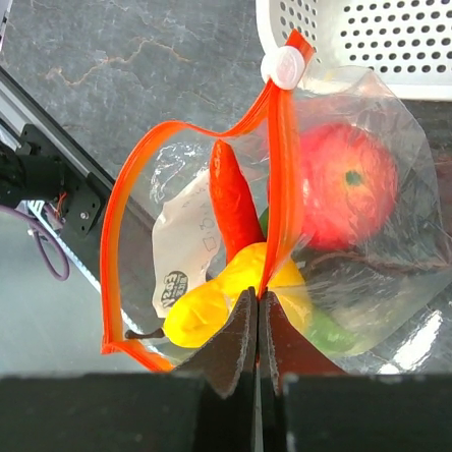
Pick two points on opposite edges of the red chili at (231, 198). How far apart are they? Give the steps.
Actual size ≈ 2.4 cm
Opposite edges: (212, 204), (250, 193)
Size in the image = √((250 - 212)² + (204 - 193)²) = 40 px
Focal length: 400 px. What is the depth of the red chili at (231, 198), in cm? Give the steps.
Depth = focal length · actual size / size in the image = 400 · 2.4 / 40 = 24.0 cm
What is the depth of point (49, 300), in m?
0.620
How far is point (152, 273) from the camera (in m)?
0.510
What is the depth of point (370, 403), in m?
0.032
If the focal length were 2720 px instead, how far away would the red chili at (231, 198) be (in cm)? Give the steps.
Depth = focal length · actual size / size in the image = 2720 · 2.4 / 40 = 163.2 cm
